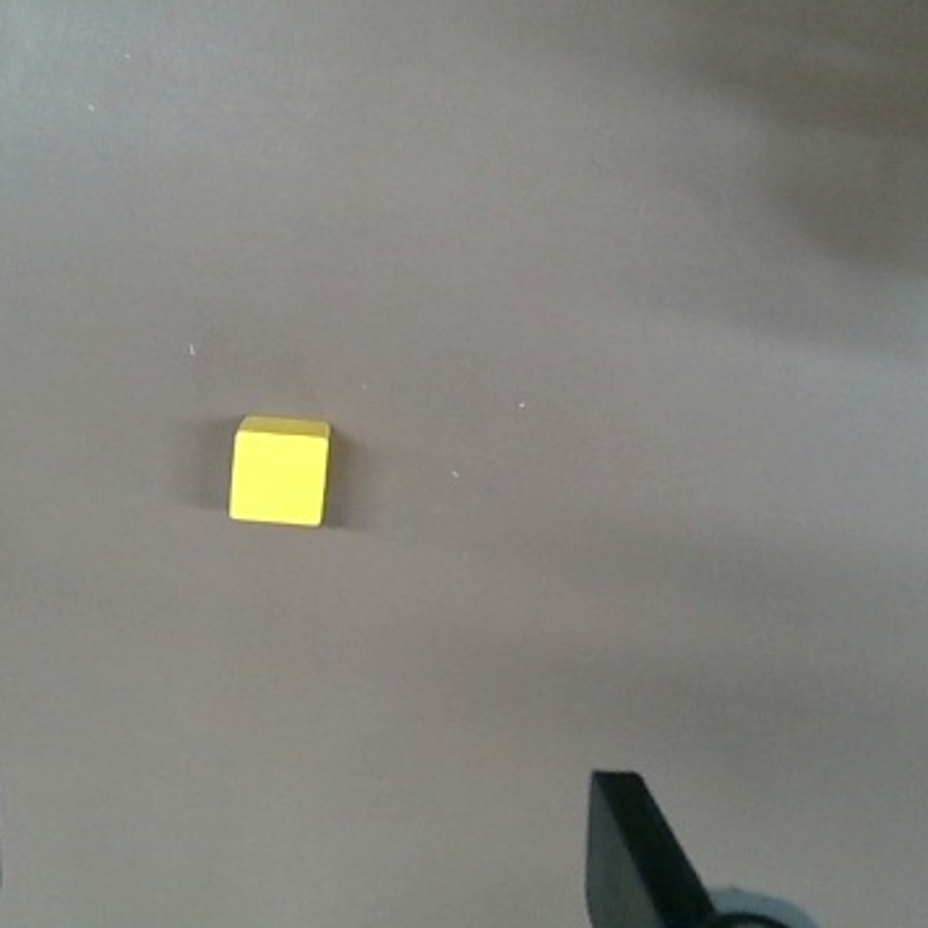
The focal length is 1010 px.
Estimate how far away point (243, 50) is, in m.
0.549
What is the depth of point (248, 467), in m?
0.543
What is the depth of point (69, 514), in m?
0.603
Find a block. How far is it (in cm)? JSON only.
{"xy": [280, 473], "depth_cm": 54.3}
